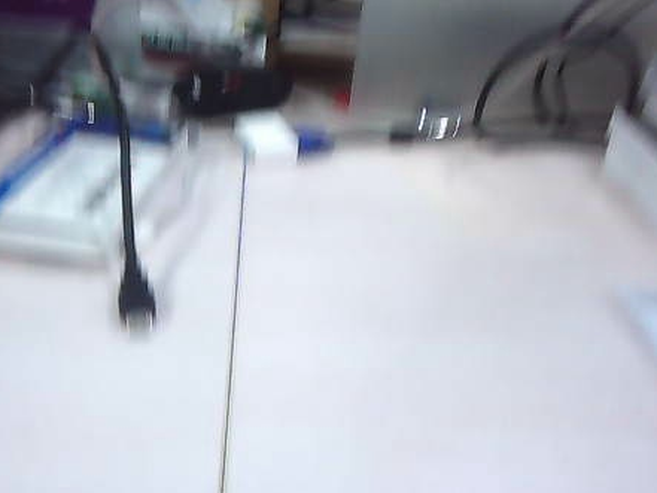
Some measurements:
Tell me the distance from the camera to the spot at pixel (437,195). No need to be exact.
roughly 0.55 m
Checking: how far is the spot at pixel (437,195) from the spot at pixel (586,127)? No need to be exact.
roughly 0.21 m
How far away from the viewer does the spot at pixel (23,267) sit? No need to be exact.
roughly 0.40 m
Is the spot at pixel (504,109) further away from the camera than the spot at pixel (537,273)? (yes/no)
yes
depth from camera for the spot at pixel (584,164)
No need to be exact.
roughly 0.63 m
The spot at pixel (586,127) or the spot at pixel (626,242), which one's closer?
the spot at pixel (626,242)
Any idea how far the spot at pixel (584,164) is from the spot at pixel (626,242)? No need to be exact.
roughly 0.14 m
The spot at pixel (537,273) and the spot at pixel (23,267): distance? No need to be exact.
roughly 0.33 m
